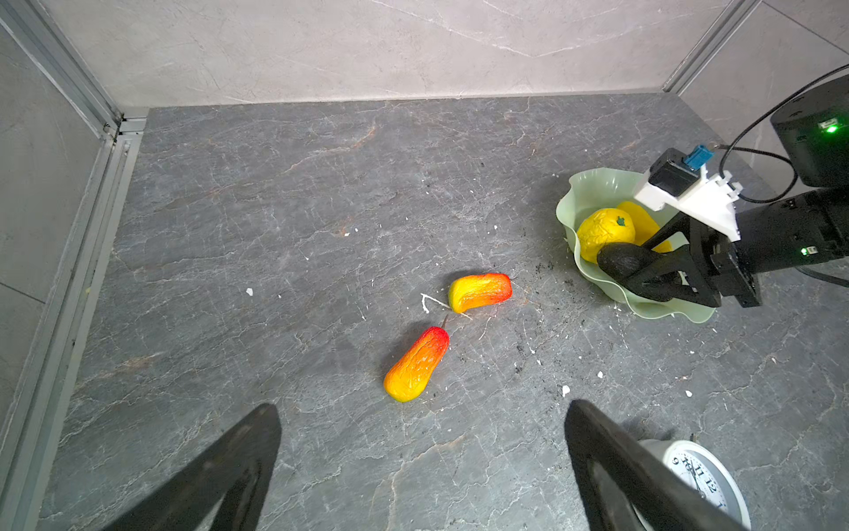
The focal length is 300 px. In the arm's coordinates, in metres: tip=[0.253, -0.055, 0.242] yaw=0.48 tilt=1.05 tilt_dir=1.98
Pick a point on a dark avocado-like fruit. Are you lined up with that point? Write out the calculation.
Dark avocado-like fruit: pixel (618, 262)
Where the gripper would land, going straight down: (392, 451)
Gap right in the image ≈ 0.269 m
Gap up in the image ≈ 0.181 m
Image right, in the arm's axes = (cos(yaw), sin(yaw)) = (cos(0.48), sin(0.48)) = (0.887, 0.462)
Image up, in the arm's axes = (-sin(yaw), cos(yaw)) = (-0.462, 0.887)
Move = gap right × image right + gap up × image up = 0.269 × (0.887, 0.462) + 0.181 × (-0.462, 0.887) = (0.155, 0.285) m
New position = tip + move = (0.253, -0.055) + (0.155, 0.285) = (0.408, 0.230) m
Length of the move = √(0.155² + 0.285²) = 0.324 m
Lined up (within 0.02 m)? 0.324 ≥ 0.02, so no
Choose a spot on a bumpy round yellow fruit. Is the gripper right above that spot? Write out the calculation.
Bumpy round yellow fruit: pixel (604, 230)
Where the gripper would land, going straight down: (392, 451)
Gap right in the image ≈ 0.265 m
Gap up in the image ≈ 0.226 m
Image right, in the arm's axes = (cos(yaw), sin(yaw)) = (cos(0.48), sin(0.48)) = (0.887, 0.462)
Image up, in the arm's axes = (-sin(yaw), cos(yaw)) = (-0.462, 0.887)
Move = gap right × image right + gap up × image up = 0.265 × (0.887, 0.462) + 0.226 × (-0.462, 0.887) = (0.131, 0.323) m
New position = tip + move = (0.253, -0.055) + (0.131, 0.323) = (0.384, 0.268) m
Length of the move = √(0.131² + 0.323²) = 0.349 m
Lined up (within 0.02 m)? 0.349 ≥ 0.02, so no
